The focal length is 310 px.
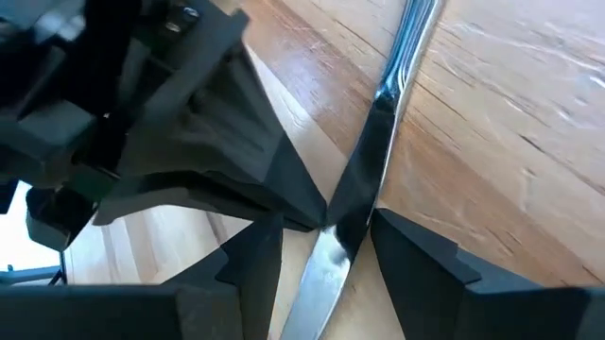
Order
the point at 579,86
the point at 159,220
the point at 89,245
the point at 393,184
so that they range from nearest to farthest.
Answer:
the point at 579,86, the point at 393,184, the point at 159,220, the point at 89,245

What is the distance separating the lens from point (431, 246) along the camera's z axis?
74mm

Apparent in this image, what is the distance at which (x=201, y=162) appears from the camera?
0.100m

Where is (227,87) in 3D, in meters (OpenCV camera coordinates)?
(-0.024, -0.027, 0.099)

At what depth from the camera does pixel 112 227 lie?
0.876ft

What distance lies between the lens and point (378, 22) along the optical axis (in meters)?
0.123

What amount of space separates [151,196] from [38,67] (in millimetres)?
52

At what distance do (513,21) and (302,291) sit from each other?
0.122m

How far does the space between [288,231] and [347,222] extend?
3.3 cm

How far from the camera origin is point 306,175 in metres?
0.120

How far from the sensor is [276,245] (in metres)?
0.087

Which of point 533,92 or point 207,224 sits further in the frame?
point 207,224

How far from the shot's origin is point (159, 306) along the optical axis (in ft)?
0.110

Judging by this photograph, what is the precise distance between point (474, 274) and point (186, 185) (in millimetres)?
94

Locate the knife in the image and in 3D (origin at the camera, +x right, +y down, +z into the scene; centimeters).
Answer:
(359,189), at (2.1, 0.7, 11.6)

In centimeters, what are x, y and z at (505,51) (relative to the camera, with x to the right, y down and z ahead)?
(6.2, -3.7, 9.4)

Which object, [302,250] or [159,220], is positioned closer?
[302,250]

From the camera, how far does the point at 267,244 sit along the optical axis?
0.076 m
